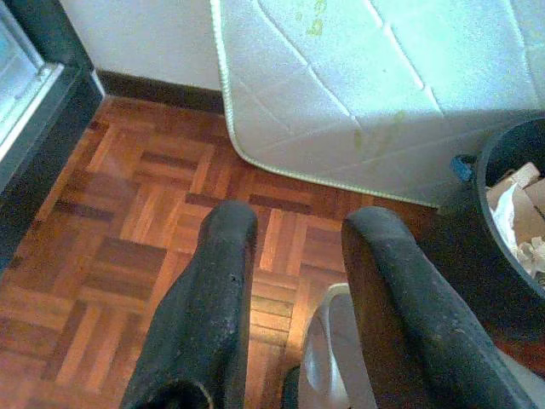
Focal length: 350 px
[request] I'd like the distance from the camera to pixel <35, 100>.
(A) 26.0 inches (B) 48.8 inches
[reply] A
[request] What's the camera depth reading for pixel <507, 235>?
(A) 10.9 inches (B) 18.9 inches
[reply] B
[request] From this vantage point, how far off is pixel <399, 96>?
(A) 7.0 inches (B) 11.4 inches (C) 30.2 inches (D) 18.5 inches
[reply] D
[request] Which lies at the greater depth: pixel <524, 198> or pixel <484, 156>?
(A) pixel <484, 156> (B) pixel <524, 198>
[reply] B
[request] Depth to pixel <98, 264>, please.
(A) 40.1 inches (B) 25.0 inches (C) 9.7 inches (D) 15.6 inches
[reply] B
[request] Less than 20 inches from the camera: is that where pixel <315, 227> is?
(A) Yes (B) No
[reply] B
